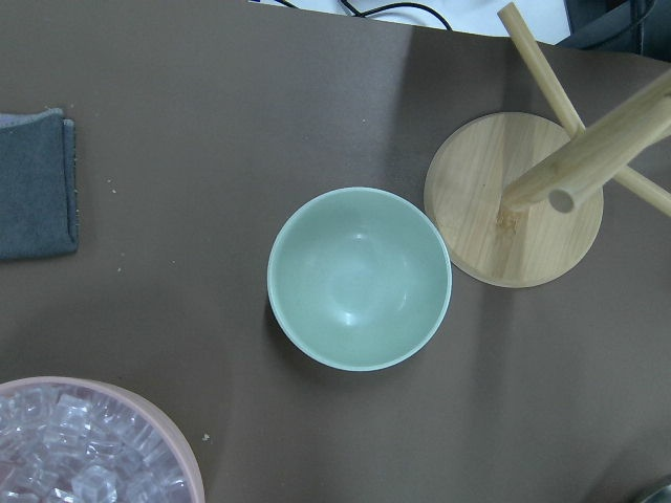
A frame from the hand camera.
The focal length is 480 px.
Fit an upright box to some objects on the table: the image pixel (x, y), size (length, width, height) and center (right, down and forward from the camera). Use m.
- light green bowl: [360, 279], [0.132, 0.130, 0.054], [0.018, 0.022, 0.383] m

